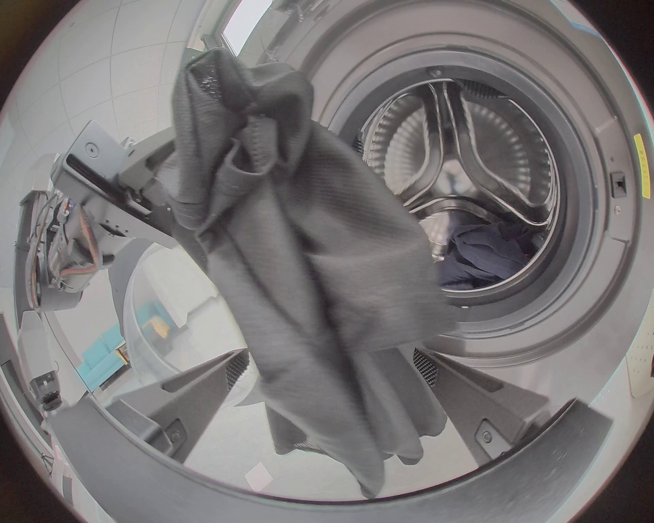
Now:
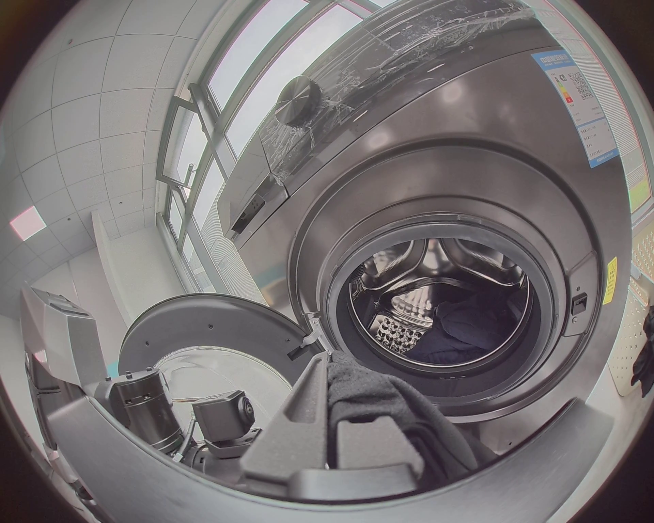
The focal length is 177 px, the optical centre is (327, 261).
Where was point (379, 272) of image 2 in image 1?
[391, 195]
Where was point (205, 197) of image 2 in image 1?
hidden
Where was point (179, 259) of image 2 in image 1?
hidden
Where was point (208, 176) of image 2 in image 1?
hidden
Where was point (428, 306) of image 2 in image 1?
[443, 239]
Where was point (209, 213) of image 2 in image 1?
hidden
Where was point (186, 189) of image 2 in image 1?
hidden
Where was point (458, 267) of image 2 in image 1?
[478, 189]
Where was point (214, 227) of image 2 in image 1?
hidden
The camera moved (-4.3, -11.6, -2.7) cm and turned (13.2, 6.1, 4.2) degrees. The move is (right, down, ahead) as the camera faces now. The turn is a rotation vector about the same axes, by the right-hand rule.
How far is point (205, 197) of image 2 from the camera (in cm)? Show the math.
In image 1: hidden, so can't triangulate
Estimated depth ≈ 179.6 cm
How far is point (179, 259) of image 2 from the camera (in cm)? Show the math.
In image 1: hidden, so can't triangulate
Estimated depth ≈ 285.6 cm
